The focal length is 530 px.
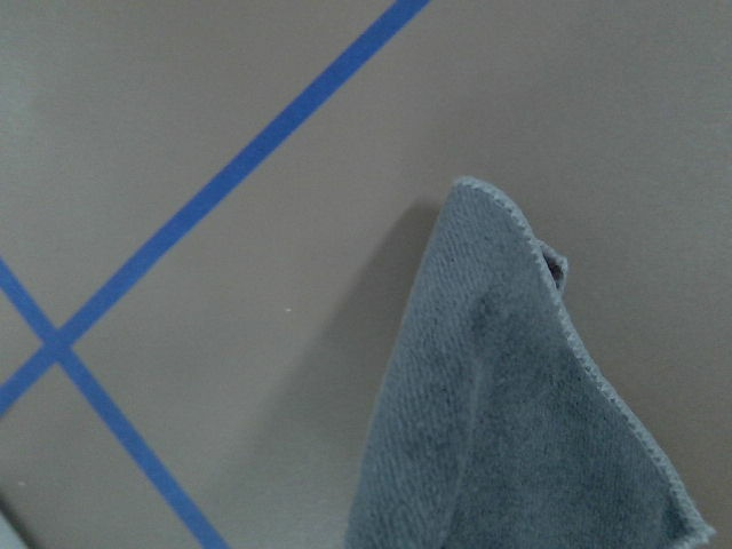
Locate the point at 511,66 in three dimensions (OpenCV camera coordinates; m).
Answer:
(0.057, -0.081, 0.207)

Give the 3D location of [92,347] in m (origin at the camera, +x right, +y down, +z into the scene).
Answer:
(-0.124, 0.034, 0.239)

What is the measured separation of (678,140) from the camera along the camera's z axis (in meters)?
0.20

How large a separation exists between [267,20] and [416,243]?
113 millimetres

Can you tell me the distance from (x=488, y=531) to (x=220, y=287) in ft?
0.47

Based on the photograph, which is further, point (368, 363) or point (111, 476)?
point (111, 476)

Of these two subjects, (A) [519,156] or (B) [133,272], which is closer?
(A) [519,156]

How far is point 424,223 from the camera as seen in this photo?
21.2 cm

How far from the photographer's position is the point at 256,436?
0.23 meters

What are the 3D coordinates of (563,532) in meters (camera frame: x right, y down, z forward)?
(0.073, 0.097, 0.197)

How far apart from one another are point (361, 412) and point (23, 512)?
0.17 meters

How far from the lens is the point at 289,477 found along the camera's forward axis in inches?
8.83

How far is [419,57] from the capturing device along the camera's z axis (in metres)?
0.21

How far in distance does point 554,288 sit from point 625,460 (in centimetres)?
6.8

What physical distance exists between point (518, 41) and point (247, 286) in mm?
148

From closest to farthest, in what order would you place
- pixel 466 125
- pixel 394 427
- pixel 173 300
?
pixel 394 427 < pixel 466 125 < pixel 173 300

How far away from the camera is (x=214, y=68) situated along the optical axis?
22.6 cm

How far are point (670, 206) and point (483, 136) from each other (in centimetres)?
7.5

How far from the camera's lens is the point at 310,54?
21.9cm

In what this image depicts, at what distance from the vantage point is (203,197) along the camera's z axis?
22.8cm

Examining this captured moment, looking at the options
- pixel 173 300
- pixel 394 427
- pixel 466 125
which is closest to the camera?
pixel 394 427

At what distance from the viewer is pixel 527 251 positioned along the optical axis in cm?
19.8

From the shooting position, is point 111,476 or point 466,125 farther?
point 111,476
